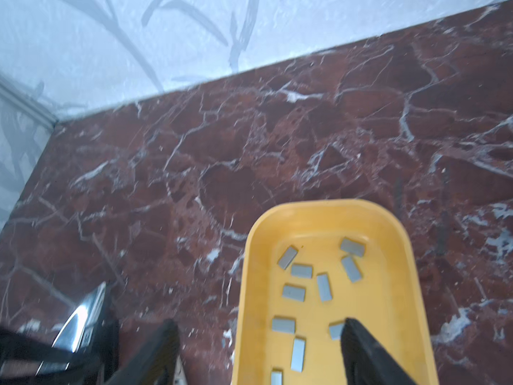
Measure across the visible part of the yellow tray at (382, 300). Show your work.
True span ≈ 16.5 cm
Edges: (239, 303), (422, 301)
Apparent span = √((422 - 239)² + (303 - 301)²) = 183 px
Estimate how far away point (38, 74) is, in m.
0.603
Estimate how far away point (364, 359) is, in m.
0.073
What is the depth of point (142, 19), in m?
0.482
